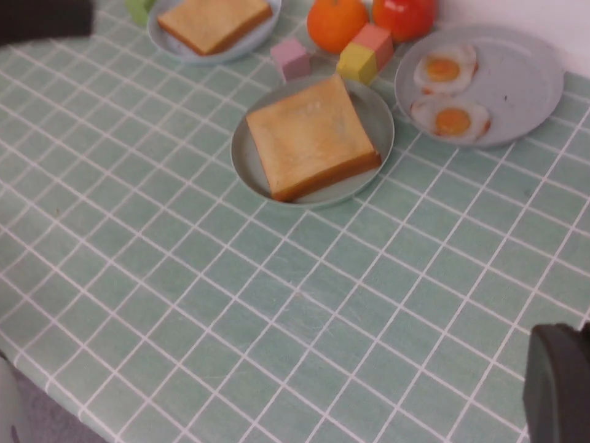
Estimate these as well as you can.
- How wide does the hand have to open to take the toy fried egg at (446, 68)?
Options: 8 cm | 13 cm
- 8 cm
- How far from the camera would you say the toy fried egg at (446, 68) is?
Options: 67 cm | 32 cm
- 67 cm
